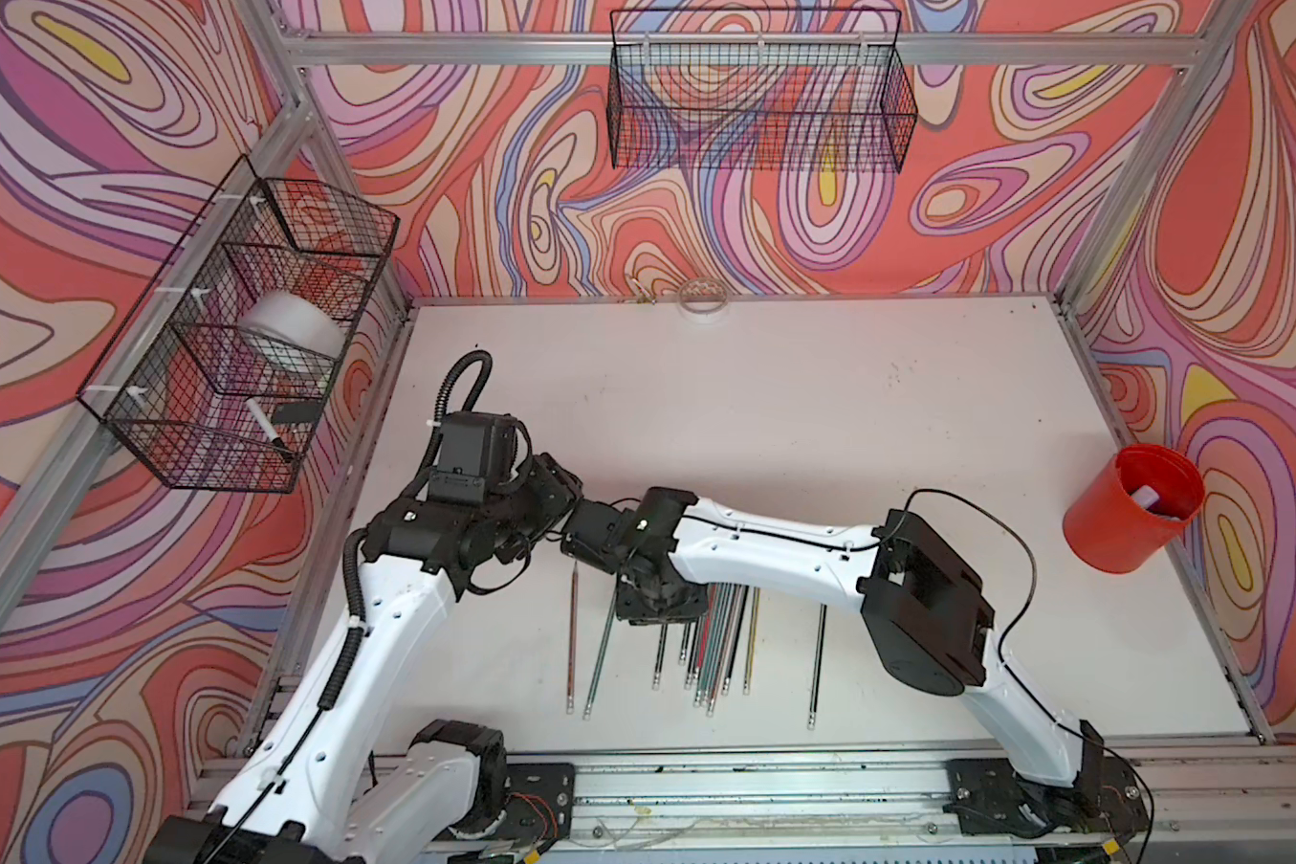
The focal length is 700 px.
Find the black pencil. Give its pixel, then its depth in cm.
(813, 704), 81.4 cm
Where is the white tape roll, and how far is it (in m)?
(296, 319), 0.752 m
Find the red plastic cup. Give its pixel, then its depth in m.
(1145, 497), 0.906 m
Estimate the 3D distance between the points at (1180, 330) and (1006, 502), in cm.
34.4
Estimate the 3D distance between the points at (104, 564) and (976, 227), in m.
1.20
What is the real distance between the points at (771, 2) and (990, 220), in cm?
51.1
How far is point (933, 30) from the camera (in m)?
0.92
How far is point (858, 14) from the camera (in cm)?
90.7
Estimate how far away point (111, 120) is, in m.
0.66
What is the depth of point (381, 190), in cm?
109.1
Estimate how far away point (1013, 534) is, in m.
0.55
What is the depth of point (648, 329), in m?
1.23
